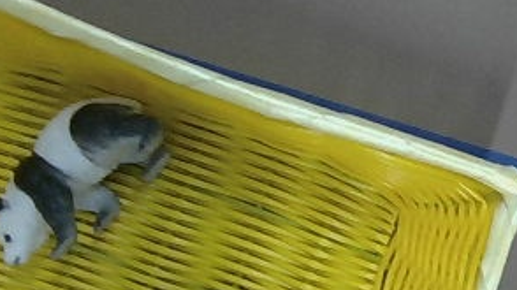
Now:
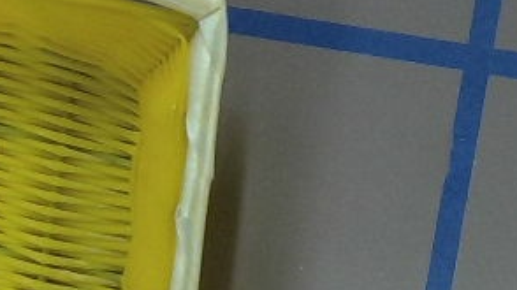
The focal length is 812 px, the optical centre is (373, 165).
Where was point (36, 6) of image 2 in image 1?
[366, 155]
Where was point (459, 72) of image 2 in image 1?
out of view
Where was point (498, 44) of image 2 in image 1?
out of view
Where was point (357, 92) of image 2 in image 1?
out of view
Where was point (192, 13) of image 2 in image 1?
[504, 193]
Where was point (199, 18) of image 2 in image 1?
[508, 197]
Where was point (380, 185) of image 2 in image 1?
out of view
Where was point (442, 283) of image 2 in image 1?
out of view
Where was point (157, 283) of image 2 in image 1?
out of view
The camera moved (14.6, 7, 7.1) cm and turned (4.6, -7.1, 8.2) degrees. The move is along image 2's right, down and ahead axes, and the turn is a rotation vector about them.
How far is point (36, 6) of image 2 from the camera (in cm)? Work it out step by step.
Match in image 1: (366, 155)
Lens distortion: small
Corrected for the turn = (366, 155) rotated by (-4.6, 7.1, -8.2) degrees = (470, 214)
Disparity in x = 470 - 36 = 434 px
Pixels from centre = 470 - 373 = 97 px
Depth = (focal length · move right - pixels from centre · move ahead) / disparity = (812 · 14.6 - 97 · 7.1) / 434 = (11855.2 - 688.7) / 434 = 11166.5 / 434 = 25.7 cm
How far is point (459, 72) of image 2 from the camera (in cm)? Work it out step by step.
Match in image 1: out of view, so can't triangulate
Depth ≈ 31.1 cm
